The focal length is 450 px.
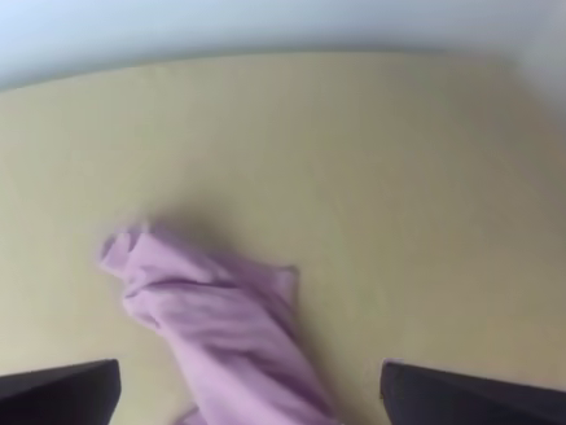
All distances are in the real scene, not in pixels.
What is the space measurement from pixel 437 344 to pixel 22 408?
37.7cm

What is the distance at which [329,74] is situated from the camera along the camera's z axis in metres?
0.555

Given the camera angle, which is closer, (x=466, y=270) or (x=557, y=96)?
(x=466, y=270)

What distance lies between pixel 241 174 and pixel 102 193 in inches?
5.13

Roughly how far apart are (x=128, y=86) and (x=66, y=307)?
256mm

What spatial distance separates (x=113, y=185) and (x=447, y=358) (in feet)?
1.110

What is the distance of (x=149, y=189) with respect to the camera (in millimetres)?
385

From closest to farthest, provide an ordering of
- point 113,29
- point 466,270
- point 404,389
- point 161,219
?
point 404,389, point 161,219, point 466,270, point 113,29

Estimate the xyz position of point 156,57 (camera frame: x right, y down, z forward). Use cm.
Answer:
(-17.1, -21.8, 57.9)

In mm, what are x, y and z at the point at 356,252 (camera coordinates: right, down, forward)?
(68, 36, 408)

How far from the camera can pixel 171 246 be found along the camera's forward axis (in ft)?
1.075

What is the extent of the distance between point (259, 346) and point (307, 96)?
0.318m

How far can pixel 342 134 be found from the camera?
1.620ft

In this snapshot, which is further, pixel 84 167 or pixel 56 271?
pixel 84 167

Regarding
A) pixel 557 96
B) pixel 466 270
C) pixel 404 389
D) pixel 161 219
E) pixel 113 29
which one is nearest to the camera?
pixel 404 389

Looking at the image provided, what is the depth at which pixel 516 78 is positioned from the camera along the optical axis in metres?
0.744

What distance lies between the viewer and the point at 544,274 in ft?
1.550

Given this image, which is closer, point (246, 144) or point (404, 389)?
point (404, 389)

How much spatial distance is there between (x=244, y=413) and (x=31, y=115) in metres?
0.351

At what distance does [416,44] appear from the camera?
78.5 centimetres

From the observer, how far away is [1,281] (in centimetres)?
30.0

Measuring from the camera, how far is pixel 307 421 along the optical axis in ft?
0.916

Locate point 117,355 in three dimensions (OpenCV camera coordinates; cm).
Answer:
(-12.0, 10.3, 29.7)
